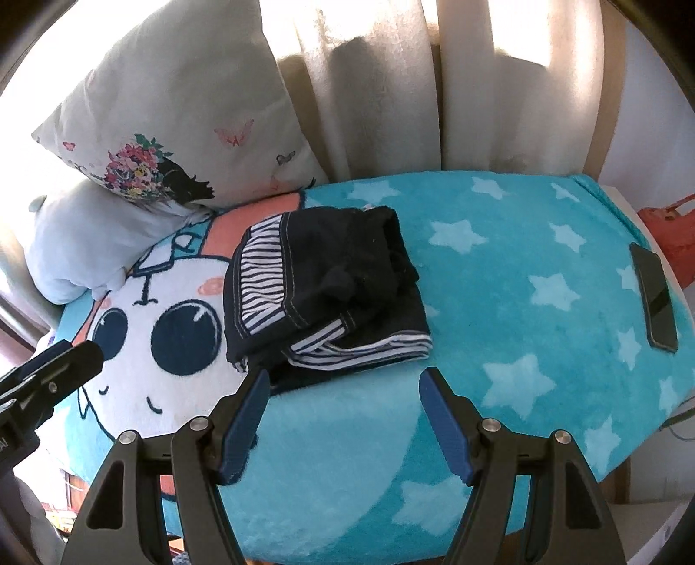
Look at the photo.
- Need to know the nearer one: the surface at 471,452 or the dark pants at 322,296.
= surface at 471,452
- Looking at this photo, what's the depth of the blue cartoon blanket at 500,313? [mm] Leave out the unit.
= 203
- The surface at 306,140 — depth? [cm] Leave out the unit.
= 29.2
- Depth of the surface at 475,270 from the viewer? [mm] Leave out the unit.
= 231
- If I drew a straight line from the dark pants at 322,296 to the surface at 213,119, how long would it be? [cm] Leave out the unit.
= 20.8
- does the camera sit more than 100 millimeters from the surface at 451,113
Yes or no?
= Yes
